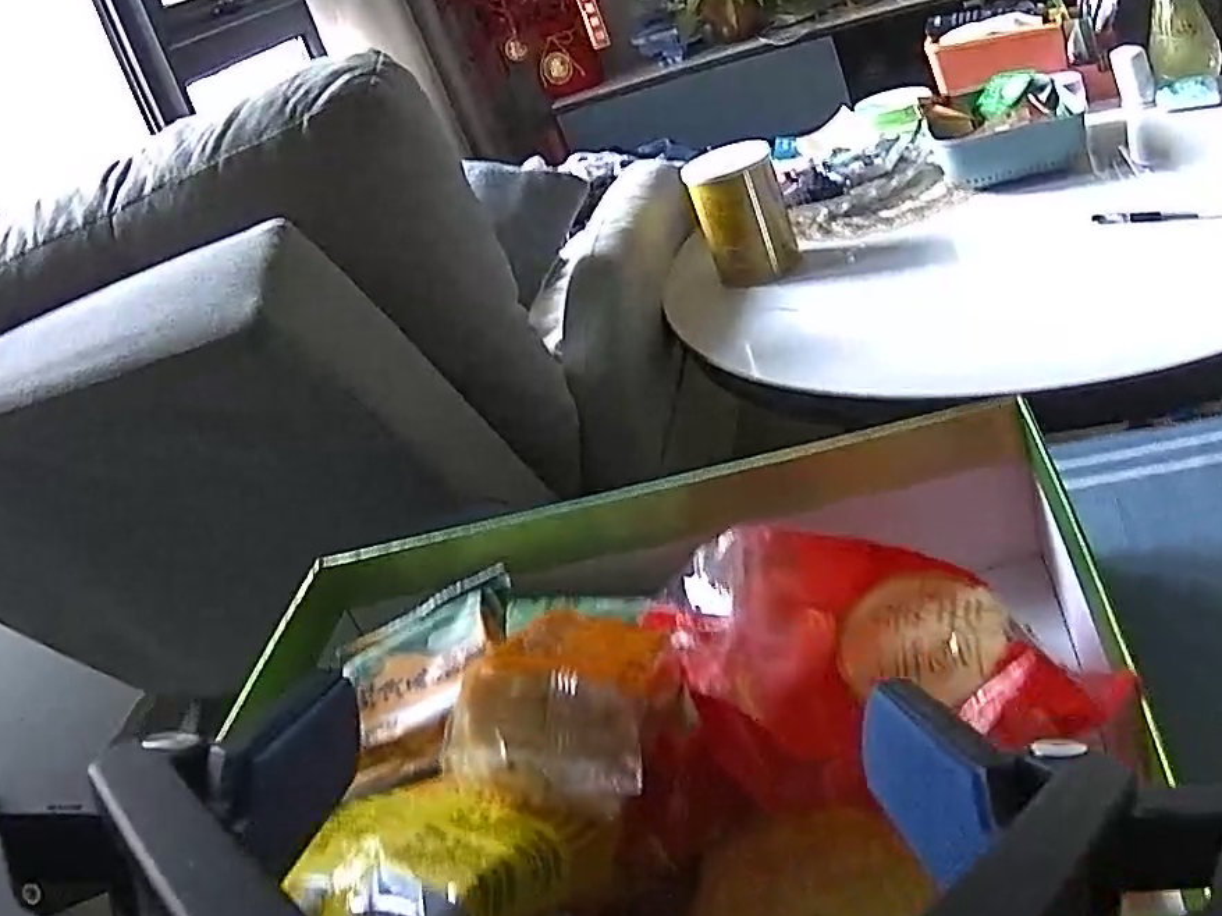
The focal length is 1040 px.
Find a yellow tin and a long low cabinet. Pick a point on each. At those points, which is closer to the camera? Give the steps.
Yellow tin: pixel (741, 212), depth ≈ 92.4 cm
Long low cabinet: pixel (880, 56), depth ≈ 217.5 cm
Depths: 92.4 < 217.5
Closer to the camera: yellow tin
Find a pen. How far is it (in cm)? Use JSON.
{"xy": [1172, 216], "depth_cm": 75.8}
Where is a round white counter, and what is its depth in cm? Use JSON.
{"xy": [1061, 258], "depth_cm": 76.8}
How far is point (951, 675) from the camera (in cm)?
23.7
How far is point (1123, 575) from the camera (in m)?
0.329
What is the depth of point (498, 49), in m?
2.351
